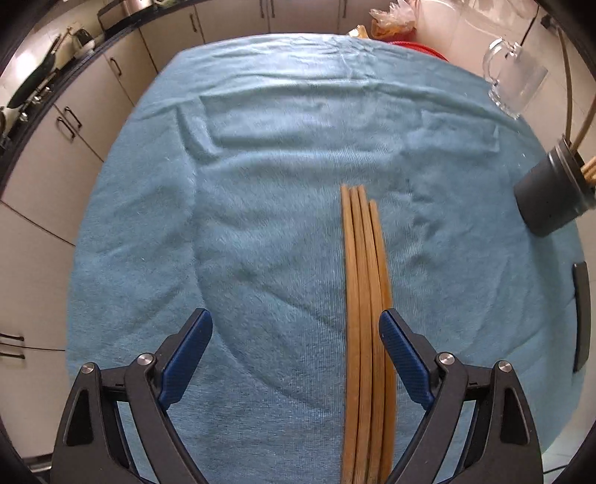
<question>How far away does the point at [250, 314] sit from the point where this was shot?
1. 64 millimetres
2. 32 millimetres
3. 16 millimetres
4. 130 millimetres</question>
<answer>4</answer>
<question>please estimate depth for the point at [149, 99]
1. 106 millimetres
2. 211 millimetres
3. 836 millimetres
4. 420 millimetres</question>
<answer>2</answer>
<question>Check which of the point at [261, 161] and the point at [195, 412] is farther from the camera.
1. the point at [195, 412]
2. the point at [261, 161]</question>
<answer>2</answer>
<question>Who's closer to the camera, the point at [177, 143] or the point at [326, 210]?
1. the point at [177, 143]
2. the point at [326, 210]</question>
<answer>2</answer>
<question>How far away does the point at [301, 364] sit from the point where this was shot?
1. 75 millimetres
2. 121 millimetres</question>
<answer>2</answer>
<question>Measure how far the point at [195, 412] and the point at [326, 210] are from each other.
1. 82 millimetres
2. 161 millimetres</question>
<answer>2</answer>
